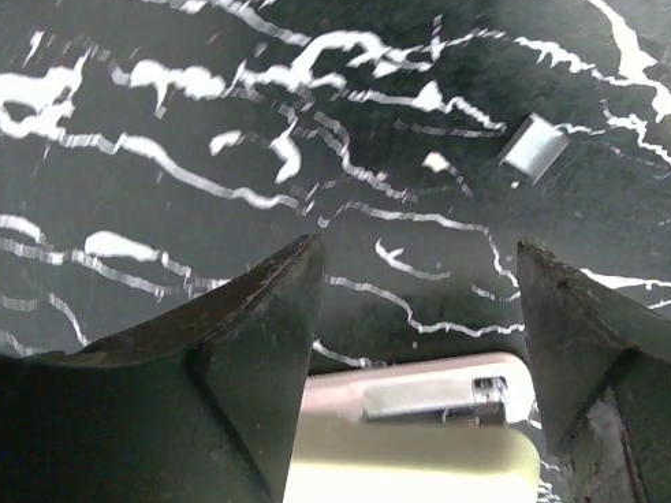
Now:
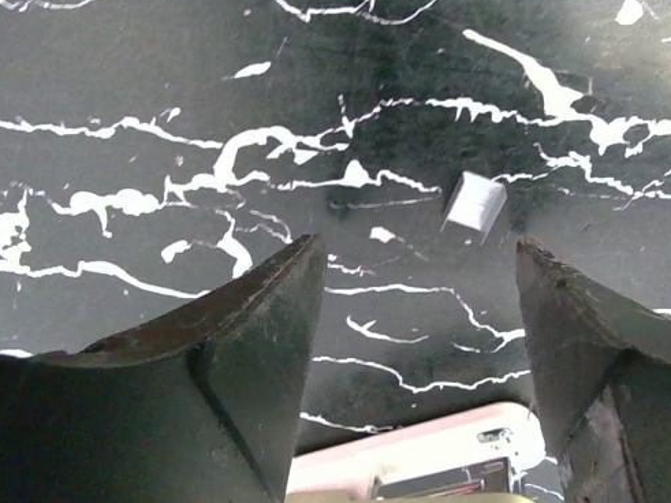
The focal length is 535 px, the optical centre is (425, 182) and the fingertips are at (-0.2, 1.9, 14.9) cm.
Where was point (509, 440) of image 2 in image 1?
[500, 391]
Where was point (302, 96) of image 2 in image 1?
[402, 8]
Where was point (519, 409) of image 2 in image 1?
[518, 363]
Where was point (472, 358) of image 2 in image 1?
[485, 304]
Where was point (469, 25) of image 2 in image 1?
out of view
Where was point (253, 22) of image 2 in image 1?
out of view
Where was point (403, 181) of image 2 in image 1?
[472, 113]
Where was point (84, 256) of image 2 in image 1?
[128, 129]
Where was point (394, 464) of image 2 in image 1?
[382, 399]
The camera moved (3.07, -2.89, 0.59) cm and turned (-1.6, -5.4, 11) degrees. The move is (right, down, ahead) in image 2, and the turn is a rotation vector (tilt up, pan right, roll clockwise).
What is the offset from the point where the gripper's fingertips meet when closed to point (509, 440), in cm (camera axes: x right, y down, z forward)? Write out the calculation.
In image 1: (500, 391)
Lens distortion: small
Without the rotation = (500, 391) rotated by (1.6, 5.4, -11) degrees = (589, 355)
Shift in y = 355 - 440 = -85 px
Pixels from centre = 355 - 182 = 173 px
Depth = (focal length · move down - pixels from centre · move ahead) / shift = (535 · (-2.89) - 173 · 0.59) / (-85) = (-1546.15 - 102.07) / (-85) = -1648.22 / (-85) = 19.4 cm
Right of the camera ≈ 3.1 cm
Down from the camera ≈ 9.5 cm
From the fingertips = (right, down, depth) - fingertips = (3.1, 9.5, 19.4) - (-0.2, 1.9, 14.9) = (3.3, 7.6, 4.5) cm
If I closed now, would that point be between the fingertips? no
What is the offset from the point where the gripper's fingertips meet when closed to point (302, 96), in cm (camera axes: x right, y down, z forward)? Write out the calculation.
In image 1: (402, 8)
Lens distortion: small
Without the rotation = (402, 8) rotated by (1.6, 5.4, -11) degrees = (418, -5)
Shift in x = 418 - 302 = 116 px
Pixels from centre = 418 - 425 = -7 px
Depth = (focal length · move right - pixels from centre · move ahead) / shift = (535 · 3.07 - (-7) · 0.59) / 116 = (1642.45 - (-4.13)) / 116 = 1646.58 / 116 = 14.2 cm
Right of the camera = (x - centre x) · depth / focal length = (302 - 425) · 14.2 / 535 = -3.3 cm
Down from the camera = (y - centre y) · depth / focal length = (96 - 182) · 14.2 / 535 = -2.3 cm
From the fingertips = (right, down, depth) - fingertips = (-3.3, -2.3, 14.2) - (-0.2, 1.9, 14.9) = (-3.1, -4.2, -0.7) cm
If I closed now, would that point be between the fingertips? no
